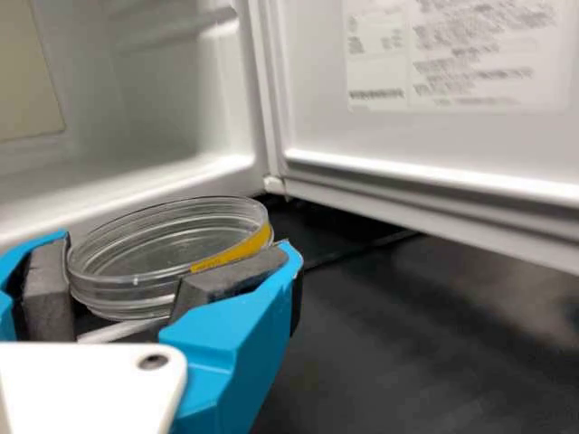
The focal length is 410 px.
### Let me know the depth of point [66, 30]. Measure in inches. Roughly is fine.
21 inches.

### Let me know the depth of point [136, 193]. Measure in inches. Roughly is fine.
13 inches.

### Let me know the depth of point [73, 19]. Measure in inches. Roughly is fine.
21 inches.

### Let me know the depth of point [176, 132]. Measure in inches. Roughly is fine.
21 inches.

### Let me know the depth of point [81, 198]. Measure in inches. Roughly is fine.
14 inches.

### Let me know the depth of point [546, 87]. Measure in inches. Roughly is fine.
8 inches.

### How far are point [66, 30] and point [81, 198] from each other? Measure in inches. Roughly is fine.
12 inches.

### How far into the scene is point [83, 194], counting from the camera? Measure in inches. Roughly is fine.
14 inches.

